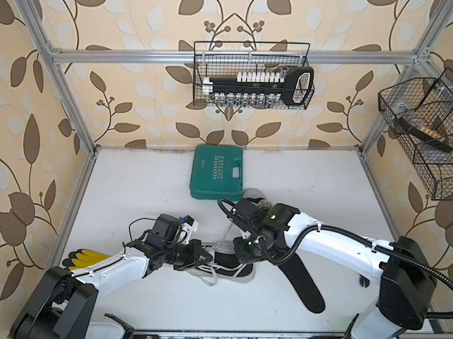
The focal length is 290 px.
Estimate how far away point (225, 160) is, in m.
1.120
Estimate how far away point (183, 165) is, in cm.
115.7
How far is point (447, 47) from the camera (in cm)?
88.6
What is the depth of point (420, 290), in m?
0.464
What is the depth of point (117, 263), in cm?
55.9
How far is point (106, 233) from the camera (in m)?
0.979
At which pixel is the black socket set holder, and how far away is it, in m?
(293, 85), 0.849 m
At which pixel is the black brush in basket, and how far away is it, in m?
(438, 141), 0.766 m
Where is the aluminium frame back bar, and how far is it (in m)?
(61, 55), 0.929 m
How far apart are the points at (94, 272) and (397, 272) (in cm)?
49.3
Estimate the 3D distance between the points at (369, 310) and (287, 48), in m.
0.775
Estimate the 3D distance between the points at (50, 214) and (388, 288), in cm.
97.8
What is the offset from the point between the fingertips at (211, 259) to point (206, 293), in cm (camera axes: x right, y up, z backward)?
-1.4, -10.6, -1.3
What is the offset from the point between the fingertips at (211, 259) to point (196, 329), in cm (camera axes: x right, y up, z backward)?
-4.2, -17.8, 5.3
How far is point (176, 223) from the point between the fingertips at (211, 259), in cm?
19.6
